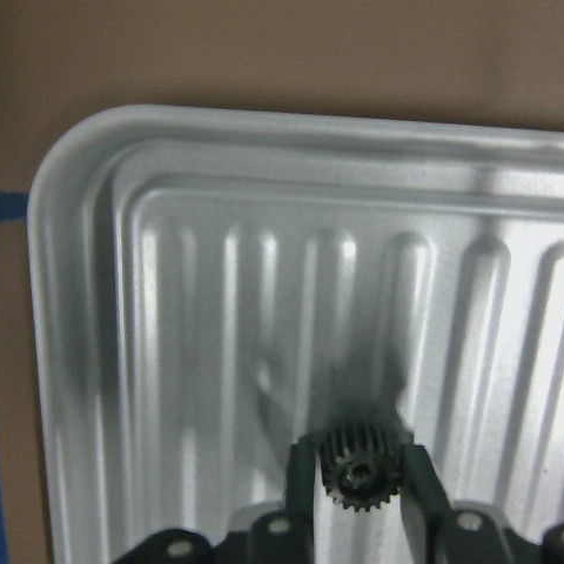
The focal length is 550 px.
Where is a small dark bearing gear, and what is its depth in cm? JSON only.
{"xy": [358, 455], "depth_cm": 14.1}
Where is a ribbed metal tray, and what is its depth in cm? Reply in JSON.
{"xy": [249, 276], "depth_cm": 14.2}
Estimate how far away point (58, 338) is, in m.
0.141
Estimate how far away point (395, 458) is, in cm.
14.2
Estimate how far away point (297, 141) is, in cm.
13.2
